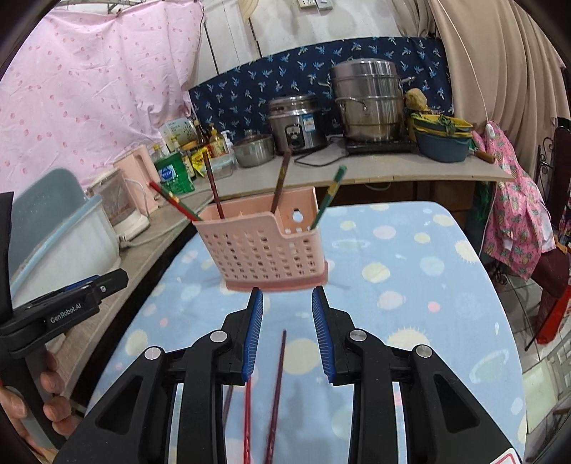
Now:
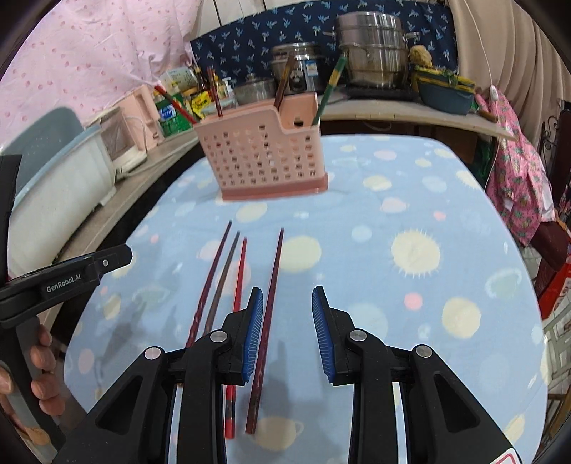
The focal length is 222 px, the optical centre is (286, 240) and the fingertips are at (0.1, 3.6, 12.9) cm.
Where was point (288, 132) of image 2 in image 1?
[288, 236]
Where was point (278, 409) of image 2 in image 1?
out of view
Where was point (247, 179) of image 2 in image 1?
[249, 274]
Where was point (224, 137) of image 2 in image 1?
[224, 237]
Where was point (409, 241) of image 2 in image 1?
[402, 339]
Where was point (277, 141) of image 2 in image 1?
[276, 244]
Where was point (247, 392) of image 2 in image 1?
out of view
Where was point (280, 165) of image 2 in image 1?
[280, 264]
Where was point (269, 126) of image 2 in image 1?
[268, 231]
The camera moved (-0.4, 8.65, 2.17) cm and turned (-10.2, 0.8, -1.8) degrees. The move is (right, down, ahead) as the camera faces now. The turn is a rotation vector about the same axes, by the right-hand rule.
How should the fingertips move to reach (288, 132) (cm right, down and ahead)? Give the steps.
Match in image 1: (288, 236)
Lens distortion: too large to triangulate
Estimated depth ≈ 27.1 cm
Right of the camera ≈ 0.3 cm
Down from the camera ≈ -14.4 cm
From the fingertips = (right, down, depth) - fingertips = (0.3, -14.4, 27.1) - (0.1, 3.6, 12.9) = (0.2, -18.0, 14.2) cm
Between the fingers? no
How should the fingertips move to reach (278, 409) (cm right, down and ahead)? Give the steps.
Match in image 1: out of view, so can't triangulate
Estimated depth ≈ 14.4 cm
Right of the camera ≈ -0.7 cm
Down from the camera ≈ 14.1 cm
From the fingertips = (right, down, depth) - fingertips = (-0.7, 14.1, 14.4) - (0.1, 3.6, 12.9) = (-0.8, 10.5, 1.5) cm
Between the fingers? no
